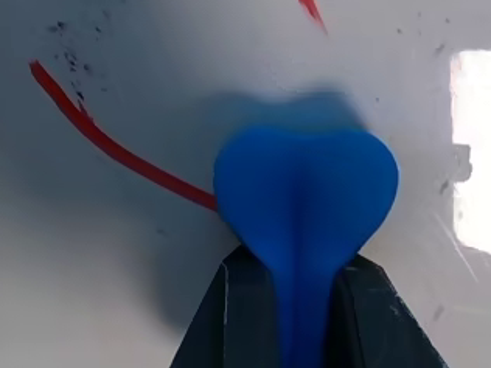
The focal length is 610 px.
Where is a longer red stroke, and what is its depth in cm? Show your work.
Pixel: (115, 151)
Endpoints: (36, 80), (200, 206)
Size in the image = sqrt((200 - 36)**2 + (206 - 80)**2) = 207 px
True size ~ 4.0 cm
Depth = focal length * true size / size in the image = 610 * 4.0 / 207 = 11.8 cm
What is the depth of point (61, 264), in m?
0.133
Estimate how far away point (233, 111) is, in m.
0.118
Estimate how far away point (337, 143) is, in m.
0.105
